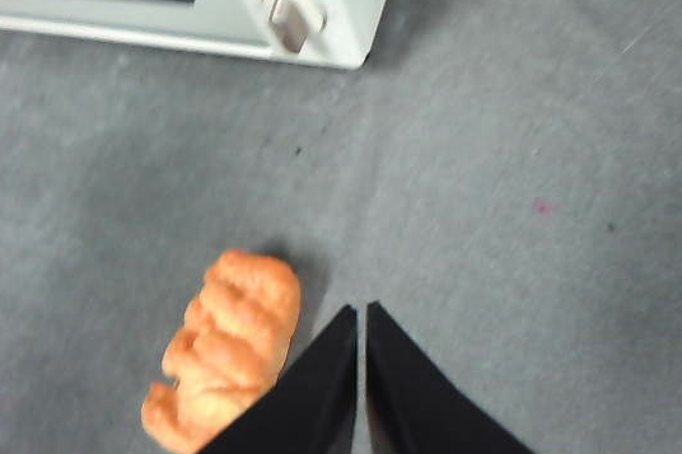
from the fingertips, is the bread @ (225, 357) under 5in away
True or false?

false

